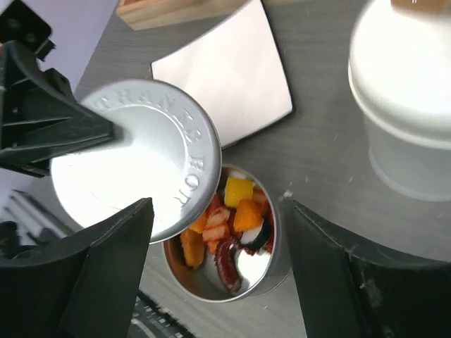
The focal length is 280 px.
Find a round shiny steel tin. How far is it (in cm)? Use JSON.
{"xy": [163, 158], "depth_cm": 20.5}
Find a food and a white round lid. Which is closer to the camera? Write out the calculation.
Food: pixel (193, 246), depth: about 31.9 cm
White round lid: pixel (399, 55), depth: about 13.5 cm
Compare the depths: 13.5 < 31.9
Closer to the camera: white round lid
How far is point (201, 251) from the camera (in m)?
0.328
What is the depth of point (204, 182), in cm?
20.2
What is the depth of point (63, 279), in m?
0.066
